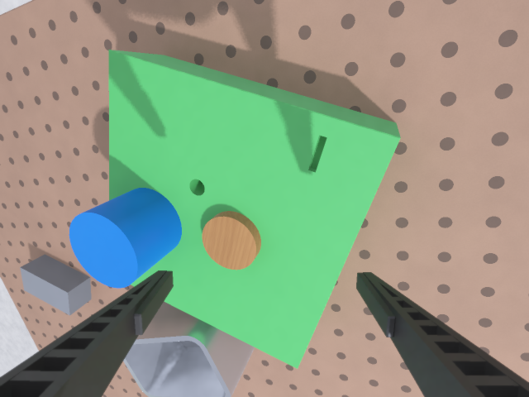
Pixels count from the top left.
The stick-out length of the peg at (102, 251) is 0.05 m.
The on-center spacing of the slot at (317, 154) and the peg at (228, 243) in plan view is 0.08 m.
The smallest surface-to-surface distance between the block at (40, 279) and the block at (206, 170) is 0.13 m.
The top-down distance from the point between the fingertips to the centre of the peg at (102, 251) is 0.12 m.
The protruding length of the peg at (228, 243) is 0.01 m.
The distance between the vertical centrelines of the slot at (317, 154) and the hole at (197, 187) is 0.09 m.
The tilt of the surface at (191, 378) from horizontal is 90°.
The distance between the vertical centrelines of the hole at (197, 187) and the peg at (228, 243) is 0.04 m.
